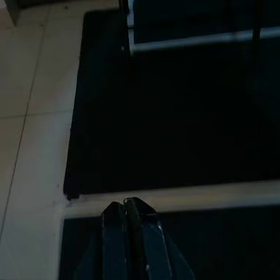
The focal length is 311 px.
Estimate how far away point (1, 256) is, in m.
0.82
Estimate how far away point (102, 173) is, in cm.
88.5
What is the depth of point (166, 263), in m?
0.07
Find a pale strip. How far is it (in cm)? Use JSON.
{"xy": [199, 195], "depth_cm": 81.0}
